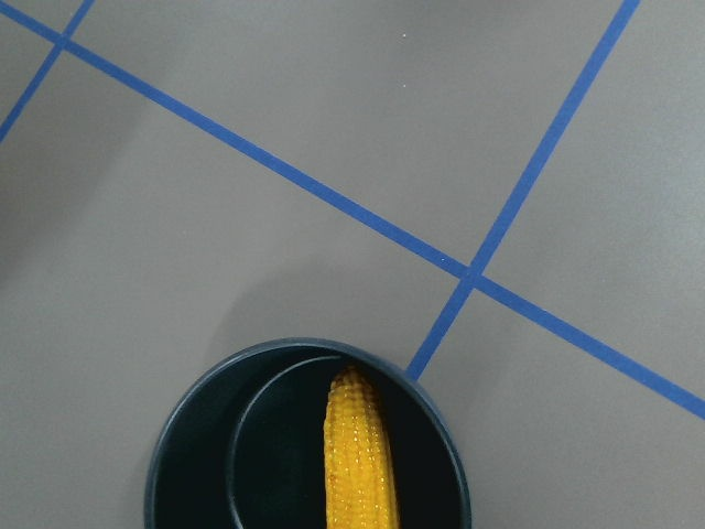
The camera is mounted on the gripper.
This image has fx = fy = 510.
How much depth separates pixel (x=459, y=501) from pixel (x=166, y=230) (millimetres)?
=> Approximately 151 mm.
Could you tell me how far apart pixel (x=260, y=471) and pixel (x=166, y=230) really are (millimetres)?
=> The distance is about 191 mm.
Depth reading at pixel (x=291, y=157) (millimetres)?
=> The depth is 383 mm.
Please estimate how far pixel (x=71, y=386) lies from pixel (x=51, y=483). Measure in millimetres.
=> I get 72 mm.
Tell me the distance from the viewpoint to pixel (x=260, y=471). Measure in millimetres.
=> Its depth is about 344 mm.
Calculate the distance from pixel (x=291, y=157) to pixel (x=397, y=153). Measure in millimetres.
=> Roughly 80 mm.
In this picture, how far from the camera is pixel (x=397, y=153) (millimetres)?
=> Looks like 368 mm.
